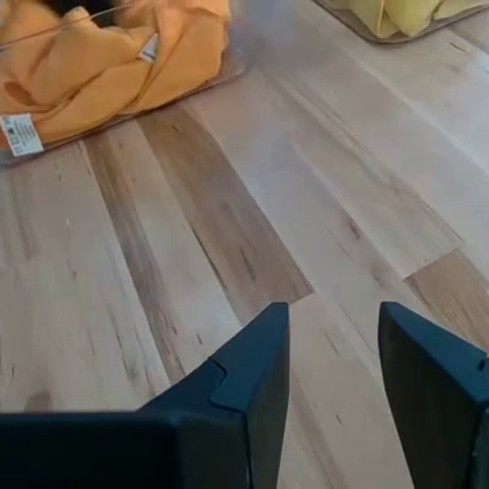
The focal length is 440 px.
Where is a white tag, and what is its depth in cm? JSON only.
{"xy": [16, 127], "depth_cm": 31.6}
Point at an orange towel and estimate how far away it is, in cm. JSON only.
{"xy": [71, 75], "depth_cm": 31.4}
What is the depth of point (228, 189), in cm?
29.6
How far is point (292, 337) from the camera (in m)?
0.229
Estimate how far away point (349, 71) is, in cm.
35.8
